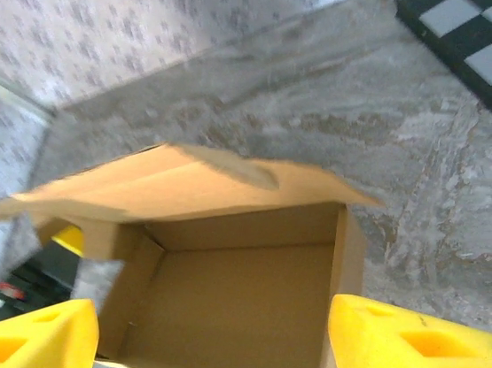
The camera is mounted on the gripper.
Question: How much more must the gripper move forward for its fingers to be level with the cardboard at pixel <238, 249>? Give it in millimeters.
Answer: Around 247 mm forward.

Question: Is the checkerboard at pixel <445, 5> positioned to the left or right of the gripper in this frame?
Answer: I'd say right.

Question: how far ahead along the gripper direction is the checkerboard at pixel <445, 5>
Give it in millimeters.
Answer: Roughly 344 mm.

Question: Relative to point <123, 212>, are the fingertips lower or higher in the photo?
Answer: In the photo, the fingertips appear lower than point <123, 212>.

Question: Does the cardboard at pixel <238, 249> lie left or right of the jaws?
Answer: My answer: right.

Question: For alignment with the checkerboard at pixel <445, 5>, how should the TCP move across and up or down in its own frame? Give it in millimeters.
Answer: Move 254 mm right and 88 mm up.

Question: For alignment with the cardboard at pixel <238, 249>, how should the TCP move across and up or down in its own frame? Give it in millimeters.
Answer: It's 32 mm right and 158 mm down in the gripper's frame.

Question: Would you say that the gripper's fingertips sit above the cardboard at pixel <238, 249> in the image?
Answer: No.

